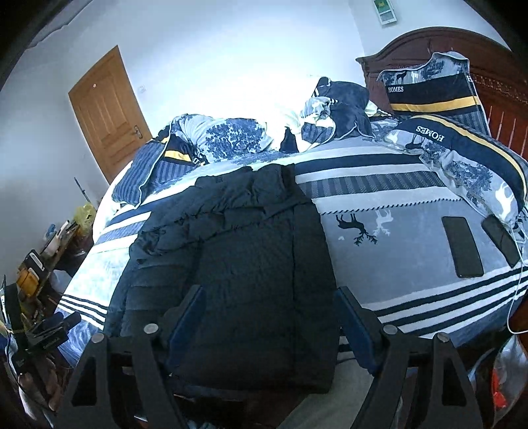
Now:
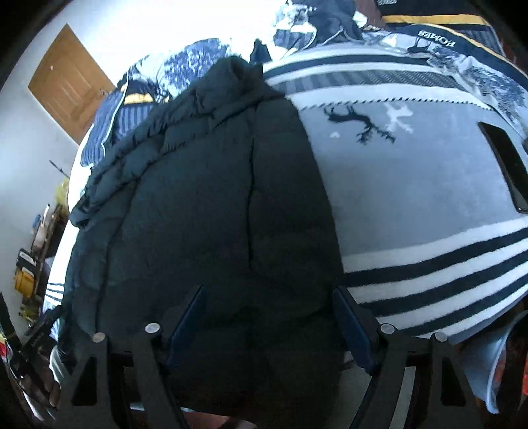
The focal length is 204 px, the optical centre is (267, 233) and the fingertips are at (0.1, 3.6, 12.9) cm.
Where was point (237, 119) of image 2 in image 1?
[281, 216]
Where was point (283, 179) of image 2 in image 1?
[312, 263]
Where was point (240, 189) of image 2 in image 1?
[287, 265]
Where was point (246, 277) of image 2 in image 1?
[291, 312]
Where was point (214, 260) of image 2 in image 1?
[272, 303]
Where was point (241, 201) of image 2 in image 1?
[288, 272]
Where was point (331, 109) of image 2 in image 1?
[341, 216]
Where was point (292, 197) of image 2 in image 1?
[317, 273]
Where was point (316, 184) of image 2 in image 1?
[329, 268]
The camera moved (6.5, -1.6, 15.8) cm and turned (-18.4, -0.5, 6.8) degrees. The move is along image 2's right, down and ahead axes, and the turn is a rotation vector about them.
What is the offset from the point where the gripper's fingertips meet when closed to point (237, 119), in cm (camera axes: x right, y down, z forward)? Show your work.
In image 1: (281, 216)
Lens distortion: too large to triangulate
Estimated depth ≈ 25.6 cm
Right of the camera ≈ -4.4 cm
Down from the camera ≈ -16.2 cm
From the fingertips = (right, down, depth) − fingertips = (-4.4, -16.2, 25.6) − (0.1, 3.6, 12.9) = (-4.5, -19.8, 12.7) cm
Is that point where the fingertips would close? no
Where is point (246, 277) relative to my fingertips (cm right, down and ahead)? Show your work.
In image 1: (291, 312)
Lens distortion: too large to triangulate
Estimated depth ≈ 15.0 cm
Right of the camera = (x − centre x) × depth ÷ focal length = (246 − 267) × 15.0 ÷ 204 = -1.5 cm
Down from the camera = (y − centre y) × depth ÷ focal length = (277 − 233) × 15.0 ÷ 204 = 3.2 cm
From the fingertips = (right, down, depth) − fingertips = (-1.5, 3.2, 15.0) − (0.1, 3.6, 12.9) = (-1.6, -0.4, 2.1) cm
Is that point where the fingertips would close? no
